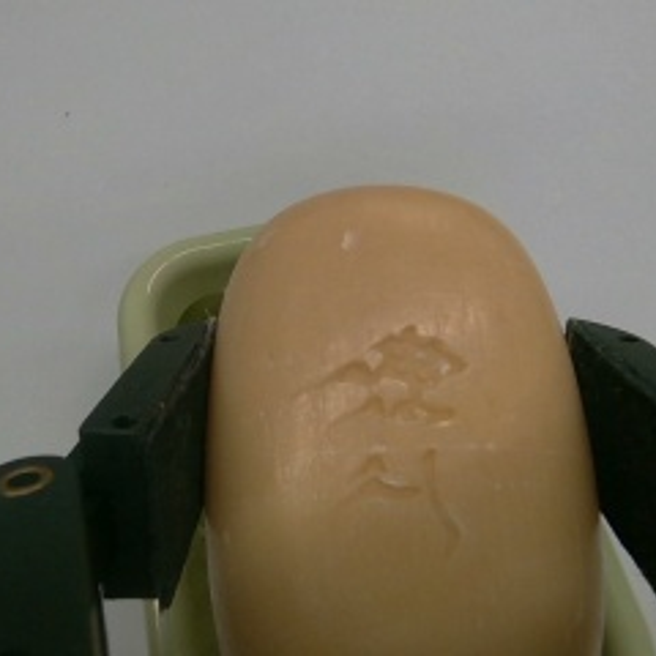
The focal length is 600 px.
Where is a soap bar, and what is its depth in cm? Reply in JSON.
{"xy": [403, 501], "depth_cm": 7.0}
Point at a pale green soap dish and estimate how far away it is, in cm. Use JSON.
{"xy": [176, 282], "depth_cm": 13.6}
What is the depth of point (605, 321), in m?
0.165
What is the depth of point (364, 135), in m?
0.199
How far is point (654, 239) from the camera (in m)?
0.179
